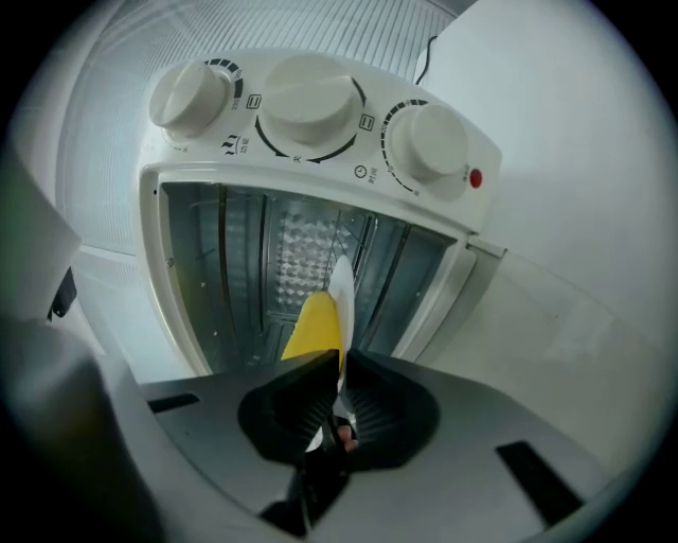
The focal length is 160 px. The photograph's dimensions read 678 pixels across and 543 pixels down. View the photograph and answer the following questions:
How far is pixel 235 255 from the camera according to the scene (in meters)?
0.32

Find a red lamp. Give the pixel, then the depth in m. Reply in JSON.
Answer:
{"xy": [474, 180], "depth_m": 0.079}

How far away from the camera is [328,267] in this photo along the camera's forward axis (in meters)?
0.38

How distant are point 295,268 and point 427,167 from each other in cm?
34.2

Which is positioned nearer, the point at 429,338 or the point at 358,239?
the point at 429,338

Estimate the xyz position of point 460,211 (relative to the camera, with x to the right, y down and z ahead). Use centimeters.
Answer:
(7.9, -3.9, 8.8)

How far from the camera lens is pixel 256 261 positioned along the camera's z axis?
32.8 cm

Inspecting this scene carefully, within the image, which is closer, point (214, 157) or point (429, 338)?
point (214, 157)

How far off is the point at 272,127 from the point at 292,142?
12 millimetres

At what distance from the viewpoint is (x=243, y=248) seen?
31.2 centimetres

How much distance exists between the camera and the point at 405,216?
0.308 feet

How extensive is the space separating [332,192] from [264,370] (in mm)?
98

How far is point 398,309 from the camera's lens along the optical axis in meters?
0.18

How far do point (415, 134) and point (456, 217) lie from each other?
0.203ft

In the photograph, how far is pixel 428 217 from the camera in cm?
9.4

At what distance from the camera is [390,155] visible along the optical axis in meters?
0.07

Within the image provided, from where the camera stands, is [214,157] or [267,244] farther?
[267,244]

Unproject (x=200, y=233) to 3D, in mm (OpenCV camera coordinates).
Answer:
(-139, -36, 126)
